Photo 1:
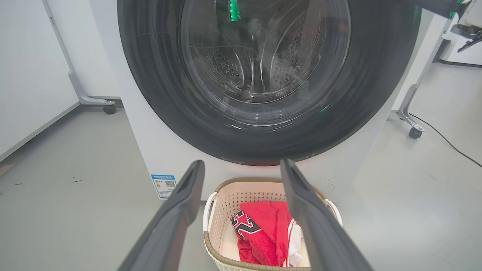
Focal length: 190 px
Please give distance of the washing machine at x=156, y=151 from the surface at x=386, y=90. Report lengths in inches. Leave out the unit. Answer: 20.0
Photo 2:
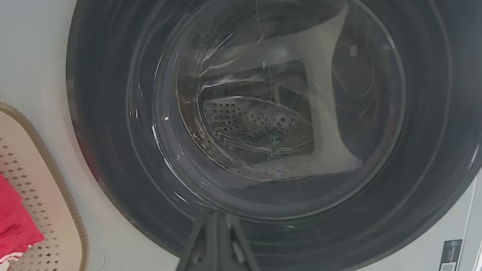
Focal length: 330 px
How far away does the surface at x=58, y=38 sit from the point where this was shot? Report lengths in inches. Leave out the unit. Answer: 14.4
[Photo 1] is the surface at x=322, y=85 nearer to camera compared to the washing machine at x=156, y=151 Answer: Yes.
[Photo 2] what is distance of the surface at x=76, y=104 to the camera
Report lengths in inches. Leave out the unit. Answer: 14.0
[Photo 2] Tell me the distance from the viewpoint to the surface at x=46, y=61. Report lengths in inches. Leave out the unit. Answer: 14.7
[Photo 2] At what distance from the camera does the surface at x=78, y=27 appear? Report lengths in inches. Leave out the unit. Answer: 13.5
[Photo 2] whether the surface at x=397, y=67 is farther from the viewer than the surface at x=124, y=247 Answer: No.
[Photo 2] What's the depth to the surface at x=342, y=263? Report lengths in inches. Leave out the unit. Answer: 16.2
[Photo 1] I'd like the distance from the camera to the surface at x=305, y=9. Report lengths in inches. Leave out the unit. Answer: 13.2
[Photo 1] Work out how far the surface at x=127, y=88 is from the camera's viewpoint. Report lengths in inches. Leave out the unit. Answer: 15.8
